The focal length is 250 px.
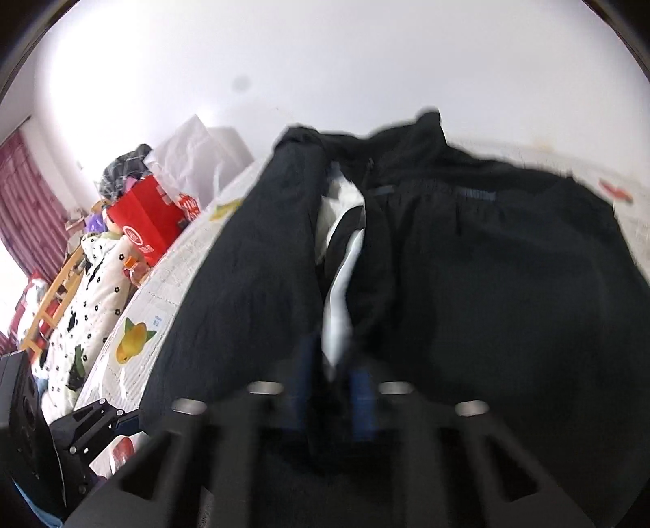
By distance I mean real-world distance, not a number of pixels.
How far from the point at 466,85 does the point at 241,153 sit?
479 mm

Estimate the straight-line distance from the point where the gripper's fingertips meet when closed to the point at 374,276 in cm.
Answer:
5.9

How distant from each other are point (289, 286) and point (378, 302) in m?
0.058

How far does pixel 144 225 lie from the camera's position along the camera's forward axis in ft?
1.848

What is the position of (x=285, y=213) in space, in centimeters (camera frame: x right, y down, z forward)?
(-3.7, -4.9, 20.5)

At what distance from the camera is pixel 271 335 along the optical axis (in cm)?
14.0

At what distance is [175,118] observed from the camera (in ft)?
1.553

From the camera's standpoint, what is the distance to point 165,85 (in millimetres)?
394

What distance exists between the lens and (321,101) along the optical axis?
35.2 cm

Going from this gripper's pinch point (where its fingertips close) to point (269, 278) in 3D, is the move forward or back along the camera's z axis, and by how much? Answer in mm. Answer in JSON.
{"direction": "forward", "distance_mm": 36}

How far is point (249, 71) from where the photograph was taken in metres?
0.336

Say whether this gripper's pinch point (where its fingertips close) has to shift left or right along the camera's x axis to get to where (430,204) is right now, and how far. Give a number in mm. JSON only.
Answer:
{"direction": "right", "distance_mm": 95}

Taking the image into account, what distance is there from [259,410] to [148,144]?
0.898 metres

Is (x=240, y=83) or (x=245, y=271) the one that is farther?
(x=240, y=83)

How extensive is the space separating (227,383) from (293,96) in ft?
1.443

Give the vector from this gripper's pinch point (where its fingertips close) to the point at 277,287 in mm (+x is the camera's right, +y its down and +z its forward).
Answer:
(-35, -27, 31)

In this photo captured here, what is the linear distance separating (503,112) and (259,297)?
0.392 meters

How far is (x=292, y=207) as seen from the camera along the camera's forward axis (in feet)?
0.686

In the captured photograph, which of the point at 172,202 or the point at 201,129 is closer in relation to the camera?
the point at 201,129

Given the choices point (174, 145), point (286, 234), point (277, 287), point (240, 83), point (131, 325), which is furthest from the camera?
point (174, 145)

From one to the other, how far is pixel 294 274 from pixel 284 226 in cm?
5.0

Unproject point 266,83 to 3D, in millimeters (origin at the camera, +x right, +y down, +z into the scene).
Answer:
(-114, -344, 350)

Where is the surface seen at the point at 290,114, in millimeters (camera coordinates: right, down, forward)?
(-71, -289, 391)

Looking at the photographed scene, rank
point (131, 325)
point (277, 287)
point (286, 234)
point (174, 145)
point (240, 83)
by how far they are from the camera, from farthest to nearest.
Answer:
point (174, 145) > point (240, 83) > point (131, 325) > point (286, 234) > point (277, 287)

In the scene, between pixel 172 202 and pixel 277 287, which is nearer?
pixel 277 287

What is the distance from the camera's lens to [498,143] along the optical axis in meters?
0.282

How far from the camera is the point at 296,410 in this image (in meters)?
0.072
